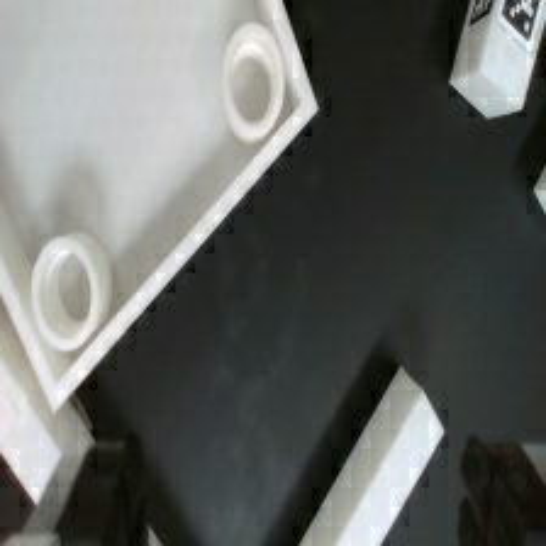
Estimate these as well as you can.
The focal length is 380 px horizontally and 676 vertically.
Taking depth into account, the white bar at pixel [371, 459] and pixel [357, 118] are 11.7 cm apart.
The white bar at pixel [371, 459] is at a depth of 23.0 cm.
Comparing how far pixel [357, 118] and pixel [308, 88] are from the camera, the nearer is pixel [308, 88].
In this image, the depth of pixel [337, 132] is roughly 23.8 cm.
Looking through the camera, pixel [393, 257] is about 24.7 cm away.
